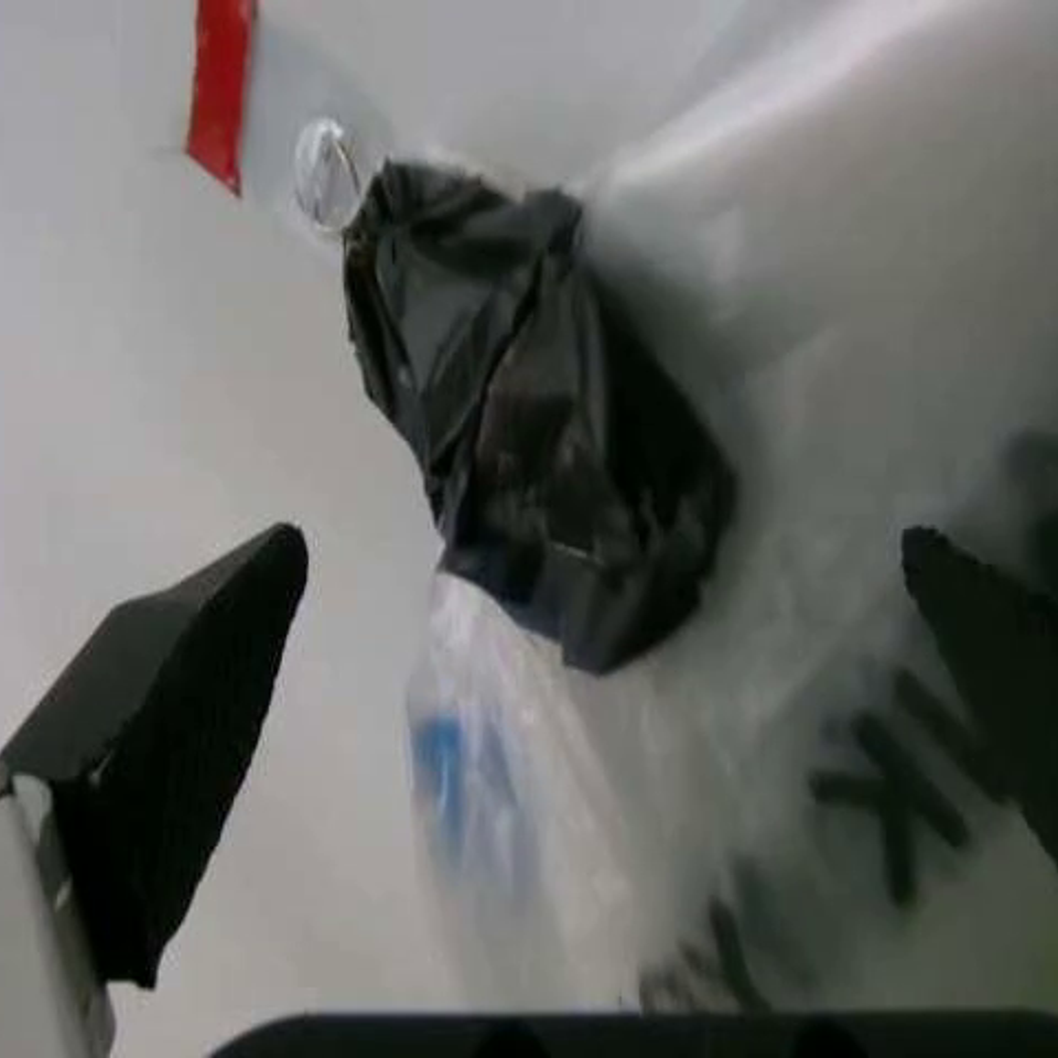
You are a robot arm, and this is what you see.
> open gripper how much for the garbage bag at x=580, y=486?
I'd put it at 6 centimetres.
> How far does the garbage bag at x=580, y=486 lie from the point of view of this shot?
Looks like 16 centimetres.
